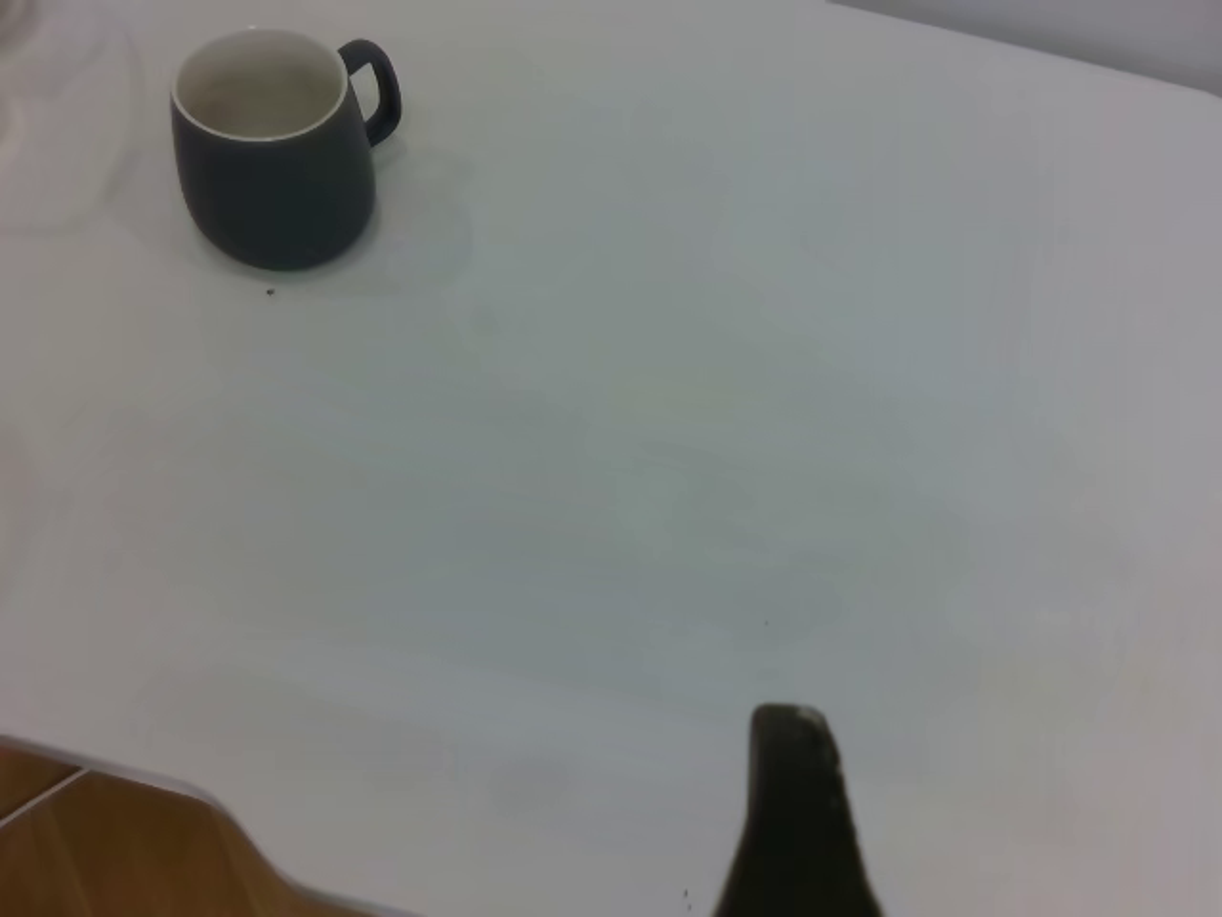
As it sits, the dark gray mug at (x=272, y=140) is 8.6 cm tall.
